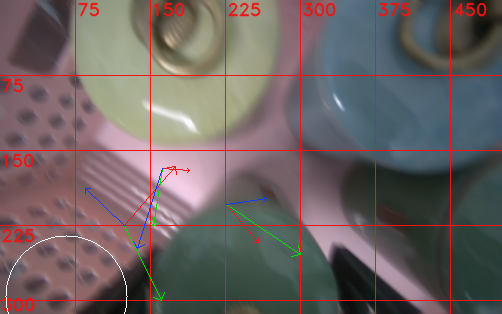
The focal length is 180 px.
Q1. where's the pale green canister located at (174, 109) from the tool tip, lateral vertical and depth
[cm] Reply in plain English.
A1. For the tool tip to get to the pale green canister located at (174, 109), move it 3 centimeters to the left, 7 centimeters up and 0 centimeters back.

